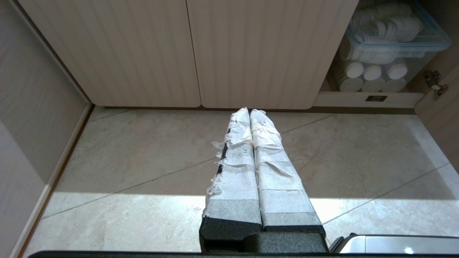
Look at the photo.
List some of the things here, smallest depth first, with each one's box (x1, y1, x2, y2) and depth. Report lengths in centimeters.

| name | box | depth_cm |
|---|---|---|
| beige wooden cabinet | [188, 0, 358, 109] | 71.0 |
| beige wooden cabinet | [19, 0, 200, 107] | 71.4 |
| beige wooden cabinet | [0, 1, 91, 258] | 73.5 |
| beige wooden cabinet | [313, 0, 459, 110] | 78.5 |
| clear plastic storage box | [334, 0, 451, 84] | 83.5 |

